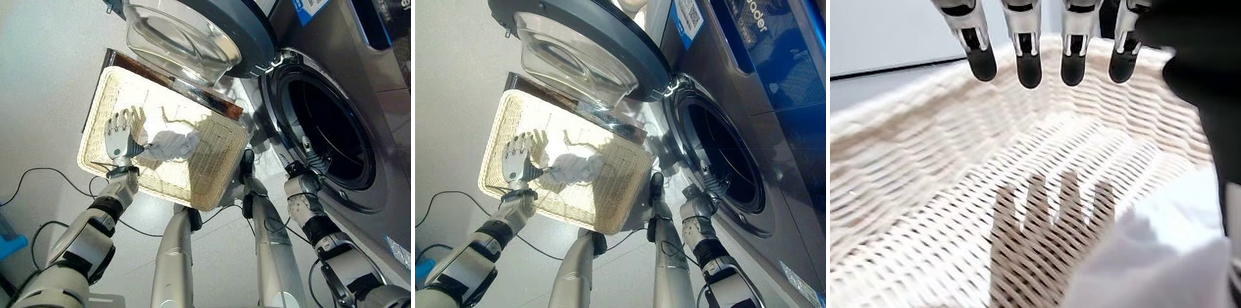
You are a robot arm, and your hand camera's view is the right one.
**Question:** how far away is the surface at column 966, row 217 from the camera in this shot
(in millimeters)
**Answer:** About 208 millimeters from the camera.

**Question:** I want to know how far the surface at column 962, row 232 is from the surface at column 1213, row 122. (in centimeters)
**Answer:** Roughly 17.0 centimeters in a straight line.

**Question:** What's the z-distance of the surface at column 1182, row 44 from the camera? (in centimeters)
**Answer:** It's about 5.3 centimeters away.

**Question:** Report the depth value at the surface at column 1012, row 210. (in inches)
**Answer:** It's roughly 8.4 inches from the lens.

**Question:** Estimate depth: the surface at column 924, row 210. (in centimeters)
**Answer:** The camera is 21.2 centimeters from the surface at column 924, row 210.

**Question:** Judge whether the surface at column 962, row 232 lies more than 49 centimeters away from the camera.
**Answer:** No.

